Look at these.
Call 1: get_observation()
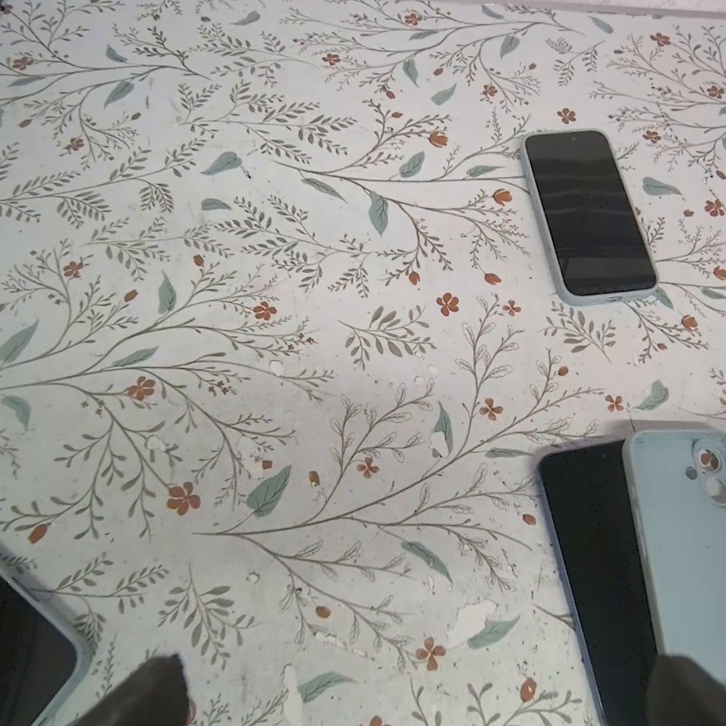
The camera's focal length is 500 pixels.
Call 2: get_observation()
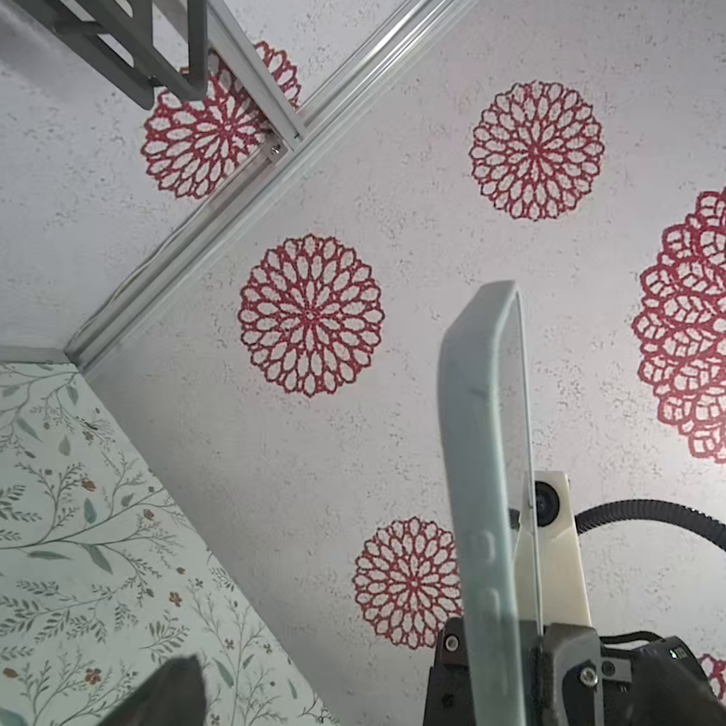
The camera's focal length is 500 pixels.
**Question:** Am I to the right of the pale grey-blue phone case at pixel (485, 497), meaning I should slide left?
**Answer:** no

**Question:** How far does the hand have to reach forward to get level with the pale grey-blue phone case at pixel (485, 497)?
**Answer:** 0.016 m

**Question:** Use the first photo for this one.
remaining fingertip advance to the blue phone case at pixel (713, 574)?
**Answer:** 0.150 m

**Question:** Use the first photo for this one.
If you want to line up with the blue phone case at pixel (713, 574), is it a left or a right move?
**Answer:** right

